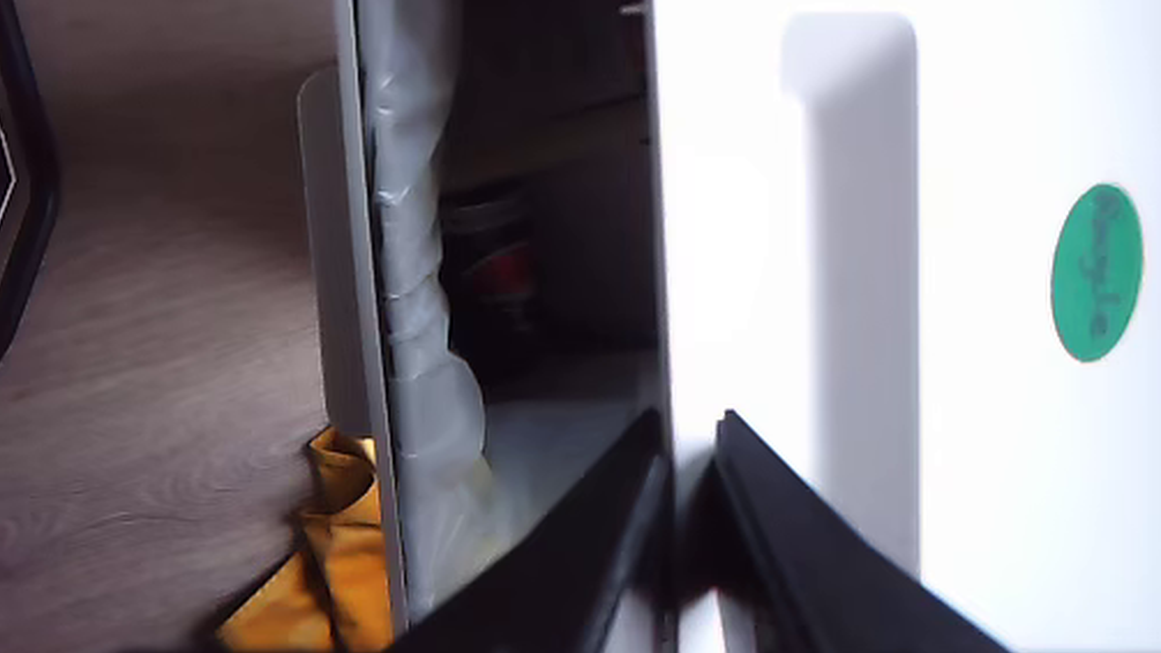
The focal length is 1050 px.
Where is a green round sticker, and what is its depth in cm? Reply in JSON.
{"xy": [1102, 248], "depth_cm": 21.1}
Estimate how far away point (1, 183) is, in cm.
73.0
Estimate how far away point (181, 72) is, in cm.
83.4
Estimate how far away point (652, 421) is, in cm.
12.5
